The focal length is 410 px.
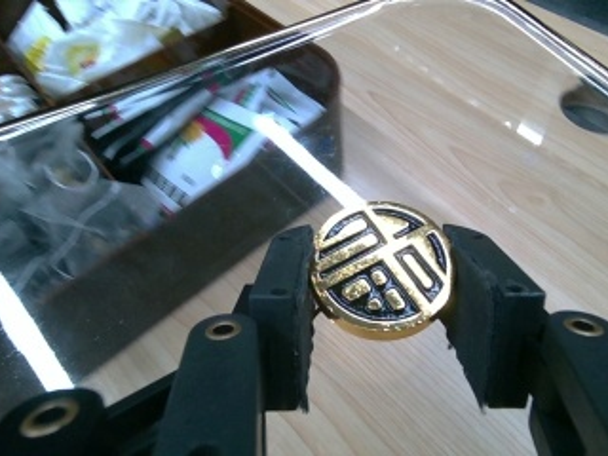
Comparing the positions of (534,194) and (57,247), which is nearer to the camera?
(57,247)

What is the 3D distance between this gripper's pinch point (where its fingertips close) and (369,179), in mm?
149

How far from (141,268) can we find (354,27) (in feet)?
0.886

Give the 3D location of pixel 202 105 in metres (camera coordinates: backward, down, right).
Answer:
(-0.234, -0.068, -0.056)

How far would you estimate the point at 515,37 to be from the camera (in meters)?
0.317

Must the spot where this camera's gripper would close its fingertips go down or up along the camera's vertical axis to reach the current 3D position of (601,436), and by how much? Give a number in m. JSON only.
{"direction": "down", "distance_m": 0.019}

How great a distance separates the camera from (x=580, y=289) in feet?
0.656

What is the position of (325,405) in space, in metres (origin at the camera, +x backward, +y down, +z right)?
(-0.187, 0.080, 0.010)

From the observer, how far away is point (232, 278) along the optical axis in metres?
0.227

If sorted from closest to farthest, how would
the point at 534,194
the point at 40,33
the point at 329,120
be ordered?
the point at 329,120 < the point at 534,194 < the point at 40,33

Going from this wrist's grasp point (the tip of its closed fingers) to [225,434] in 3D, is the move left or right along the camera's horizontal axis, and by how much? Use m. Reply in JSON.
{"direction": "left", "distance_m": 0.028}

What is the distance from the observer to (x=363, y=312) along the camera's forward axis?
0.281 ft

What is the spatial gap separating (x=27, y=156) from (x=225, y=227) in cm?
10.3

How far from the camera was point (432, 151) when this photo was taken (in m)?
0.262

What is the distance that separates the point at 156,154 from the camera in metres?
0.230

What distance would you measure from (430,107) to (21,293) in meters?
0.256

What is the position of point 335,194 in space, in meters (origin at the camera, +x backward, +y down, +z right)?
(-0.250, -0.020, 0.019)

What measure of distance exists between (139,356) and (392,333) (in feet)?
0.545

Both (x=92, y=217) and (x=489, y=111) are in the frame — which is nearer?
(x=92, y=217)

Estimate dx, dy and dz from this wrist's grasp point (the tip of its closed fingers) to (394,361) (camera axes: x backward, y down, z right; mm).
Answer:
(-82, 57, 24)

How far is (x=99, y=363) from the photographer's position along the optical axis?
20.5 cm

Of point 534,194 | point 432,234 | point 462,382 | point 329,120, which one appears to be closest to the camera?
point 432,234

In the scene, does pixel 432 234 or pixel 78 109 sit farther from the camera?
pixel 78 109

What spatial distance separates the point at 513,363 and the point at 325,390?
0.133 m

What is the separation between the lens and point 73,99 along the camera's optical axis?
24.5 cm

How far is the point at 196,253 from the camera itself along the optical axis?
0.200m

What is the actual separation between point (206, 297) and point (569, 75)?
0.297 metres
